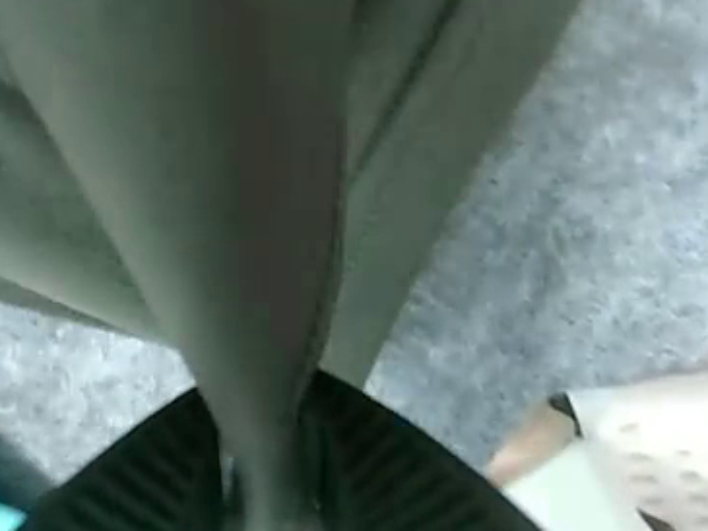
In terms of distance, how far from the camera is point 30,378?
174mm

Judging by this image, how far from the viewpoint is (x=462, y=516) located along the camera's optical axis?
0.327 feet

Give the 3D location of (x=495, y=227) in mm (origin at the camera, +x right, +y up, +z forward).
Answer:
(28, 8, 175)

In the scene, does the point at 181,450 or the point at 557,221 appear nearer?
the point at 181,450

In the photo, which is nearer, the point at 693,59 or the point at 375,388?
the point at 693,59

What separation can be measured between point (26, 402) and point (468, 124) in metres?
0.104

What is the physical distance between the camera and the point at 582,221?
178mm

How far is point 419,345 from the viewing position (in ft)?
0.611

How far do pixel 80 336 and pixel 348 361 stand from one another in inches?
2.11

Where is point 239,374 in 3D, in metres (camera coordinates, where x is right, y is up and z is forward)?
(-0.017, -0.016, 0.127)

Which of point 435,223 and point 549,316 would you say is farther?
point 549,316

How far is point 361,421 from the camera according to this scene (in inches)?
4.81

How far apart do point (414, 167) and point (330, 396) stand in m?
0.048

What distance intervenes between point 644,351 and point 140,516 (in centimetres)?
12.8

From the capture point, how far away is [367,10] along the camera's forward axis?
141 millimetres

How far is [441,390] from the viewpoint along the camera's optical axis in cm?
19.2

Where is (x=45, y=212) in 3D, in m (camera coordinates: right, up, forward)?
(-0.050, 0.009, 0.139)

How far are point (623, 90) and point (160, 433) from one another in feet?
0.344

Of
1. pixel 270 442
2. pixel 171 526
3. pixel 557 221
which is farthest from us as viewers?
pixel 557 221

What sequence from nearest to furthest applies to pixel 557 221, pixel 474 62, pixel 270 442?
pixel 270 442, pixel 474 62, pixel 557 221

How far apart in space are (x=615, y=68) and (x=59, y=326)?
0.116m

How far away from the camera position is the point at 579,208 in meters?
0.176

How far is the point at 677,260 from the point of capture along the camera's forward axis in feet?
0.607
